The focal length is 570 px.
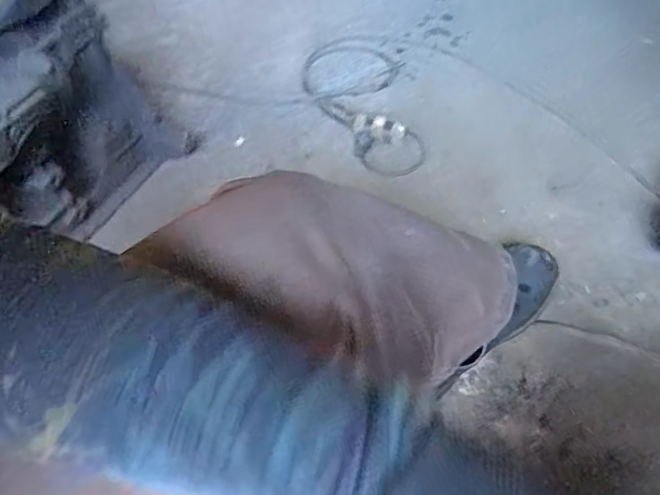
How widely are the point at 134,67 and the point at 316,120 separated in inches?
17.18

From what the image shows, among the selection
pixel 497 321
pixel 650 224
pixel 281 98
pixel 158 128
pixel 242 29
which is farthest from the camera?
pixel 242 29

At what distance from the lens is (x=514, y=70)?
1.076m

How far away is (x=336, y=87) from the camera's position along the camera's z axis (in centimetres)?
108.3

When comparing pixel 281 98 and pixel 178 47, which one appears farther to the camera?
pixel 178 47

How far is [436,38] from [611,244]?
54.6 centimetres

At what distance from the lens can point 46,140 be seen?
0.797m

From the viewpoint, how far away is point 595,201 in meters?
0.894

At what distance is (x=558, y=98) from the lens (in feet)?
3.371

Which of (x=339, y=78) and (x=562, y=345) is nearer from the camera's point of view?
(x=562, y=345)

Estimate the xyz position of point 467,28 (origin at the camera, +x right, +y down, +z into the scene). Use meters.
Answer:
(0.278, -0.445, 1.153)

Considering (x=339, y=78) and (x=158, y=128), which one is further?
(x=339, y=78)

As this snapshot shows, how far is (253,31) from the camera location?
1.186 m

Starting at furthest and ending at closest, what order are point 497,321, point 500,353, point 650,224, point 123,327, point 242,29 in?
point 242,29 > point 650,224 > point 500,353 > point 497,321 > point 123,327

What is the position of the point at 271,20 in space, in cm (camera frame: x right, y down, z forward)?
(-12.3, -47.8, 119.4)

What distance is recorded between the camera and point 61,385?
213 millimetres

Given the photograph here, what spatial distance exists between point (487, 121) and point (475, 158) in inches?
3.71

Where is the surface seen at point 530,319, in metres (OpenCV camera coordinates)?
(0.269, 0.096, 0.763)

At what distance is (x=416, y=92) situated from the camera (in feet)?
3.453

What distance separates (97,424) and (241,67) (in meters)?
1.010

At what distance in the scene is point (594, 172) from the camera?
3.027ft

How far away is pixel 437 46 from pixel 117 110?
2.040ft

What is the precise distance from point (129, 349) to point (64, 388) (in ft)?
0.091
